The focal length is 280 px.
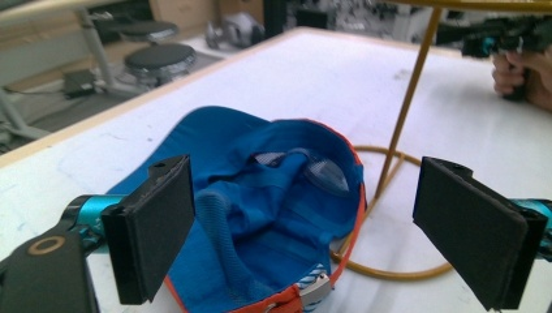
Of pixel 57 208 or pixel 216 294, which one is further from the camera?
pixel 57 208

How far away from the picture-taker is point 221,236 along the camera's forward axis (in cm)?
19.5

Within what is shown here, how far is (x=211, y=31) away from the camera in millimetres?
2578

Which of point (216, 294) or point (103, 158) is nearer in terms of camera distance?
point (216, 294)

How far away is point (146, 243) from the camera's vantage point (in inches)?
2.63

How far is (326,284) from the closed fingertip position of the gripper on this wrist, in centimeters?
9.0

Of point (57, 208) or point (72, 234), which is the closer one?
point (72, 234)

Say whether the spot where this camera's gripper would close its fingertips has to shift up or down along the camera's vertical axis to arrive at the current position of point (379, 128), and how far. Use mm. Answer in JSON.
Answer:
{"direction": "up", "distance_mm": 41}

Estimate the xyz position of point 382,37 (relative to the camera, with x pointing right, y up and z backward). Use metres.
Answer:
(1.076, 1.182, -2.808)

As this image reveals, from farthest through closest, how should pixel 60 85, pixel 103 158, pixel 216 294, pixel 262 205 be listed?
1. pixel 60 85
2. pixel 103 158
3. pixel 262 205
4. pixel 216 294

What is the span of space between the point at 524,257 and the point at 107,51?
268.1cm

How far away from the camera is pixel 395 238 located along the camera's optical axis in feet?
0.74

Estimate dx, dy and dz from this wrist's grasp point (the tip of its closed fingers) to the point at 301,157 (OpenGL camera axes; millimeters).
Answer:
(14, 5, -146)

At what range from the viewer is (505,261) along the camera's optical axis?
0.06 m

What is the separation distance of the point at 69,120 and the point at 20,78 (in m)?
0.29

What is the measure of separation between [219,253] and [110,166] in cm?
18.9

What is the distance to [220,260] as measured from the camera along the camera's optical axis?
0.633ft

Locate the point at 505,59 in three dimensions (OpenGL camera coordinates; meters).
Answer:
(0.320, 0.133, -0.387)

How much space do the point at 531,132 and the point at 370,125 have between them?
0.642 feet

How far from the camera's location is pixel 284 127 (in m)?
0.27

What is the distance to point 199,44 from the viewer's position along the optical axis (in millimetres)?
2602

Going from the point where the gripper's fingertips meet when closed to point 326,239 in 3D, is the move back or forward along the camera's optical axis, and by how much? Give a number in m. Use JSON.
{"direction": "forward", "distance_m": 0.098}

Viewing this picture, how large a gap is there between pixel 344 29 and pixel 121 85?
2310mm

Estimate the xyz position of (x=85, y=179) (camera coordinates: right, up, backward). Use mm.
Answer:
(-196, -25, -289)

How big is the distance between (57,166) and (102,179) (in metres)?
0.07

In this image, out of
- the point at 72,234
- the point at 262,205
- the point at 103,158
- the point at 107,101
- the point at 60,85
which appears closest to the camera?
the point at 72,234

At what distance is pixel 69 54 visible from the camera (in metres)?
1.67
